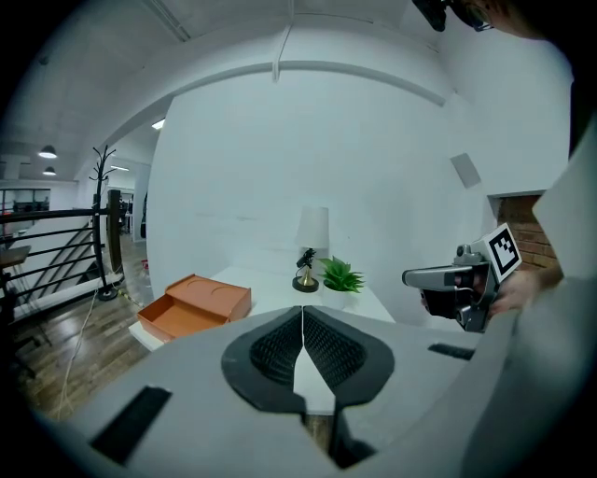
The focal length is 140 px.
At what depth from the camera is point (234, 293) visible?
411 millimetres

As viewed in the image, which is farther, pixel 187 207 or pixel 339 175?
pixel 187 207

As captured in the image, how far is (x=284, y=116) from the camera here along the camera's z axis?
67.5cm

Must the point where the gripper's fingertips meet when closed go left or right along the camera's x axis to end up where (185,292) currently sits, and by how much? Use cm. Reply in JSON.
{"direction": "left", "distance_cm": 36.1}

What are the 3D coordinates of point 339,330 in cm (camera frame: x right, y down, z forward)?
(2.2, 5.0, 6.7)

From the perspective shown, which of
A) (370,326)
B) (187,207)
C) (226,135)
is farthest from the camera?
(187,207)

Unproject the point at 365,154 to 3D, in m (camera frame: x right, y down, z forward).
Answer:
(0.360, -0.453, 0.663)

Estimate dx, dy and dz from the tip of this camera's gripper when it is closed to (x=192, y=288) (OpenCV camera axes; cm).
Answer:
(-35.8, 11.3, 27.5)

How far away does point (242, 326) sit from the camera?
7.1 centimetres

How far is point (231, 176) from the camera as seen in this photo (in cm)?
74.8

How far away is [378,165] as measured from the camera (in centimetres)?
66.3

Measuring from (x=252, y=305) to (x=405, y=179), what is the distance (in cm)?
98.0

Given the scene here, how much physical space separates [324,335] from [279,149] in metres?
0.84

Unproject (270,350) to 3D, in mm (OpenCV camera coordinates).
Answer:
(-16, 61, 63)

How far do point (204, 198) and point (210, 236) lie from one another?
0.811ft

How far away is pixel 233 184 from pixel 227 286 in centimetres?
58.7

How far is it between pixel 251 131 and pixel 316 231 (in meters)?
0.72

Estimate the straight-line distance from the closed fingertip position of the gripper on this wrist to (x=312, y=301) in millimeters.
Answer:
492

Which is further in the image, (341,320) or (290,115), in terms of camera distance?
(290,115)

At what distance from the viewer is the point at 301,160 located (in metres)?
0.70

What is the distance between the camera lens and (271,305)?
0.49 metres

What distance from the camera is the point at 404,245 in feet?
2.29

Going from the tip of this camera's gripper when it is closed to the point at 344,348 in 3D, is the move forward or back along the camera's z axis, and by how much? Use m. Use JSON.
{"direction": "back", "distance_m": 0.051}

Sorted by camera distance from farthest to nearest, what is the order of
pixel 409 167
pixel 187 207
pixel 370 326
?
1. pixel 187 207
2. pixel 409 167
3. pixel 370 326

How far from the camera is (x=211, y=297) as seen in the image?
1.198ft

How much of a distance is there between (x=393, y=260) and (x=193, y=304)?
3.025 feet

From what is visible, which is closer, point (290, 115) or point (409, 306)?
point (290, 115)
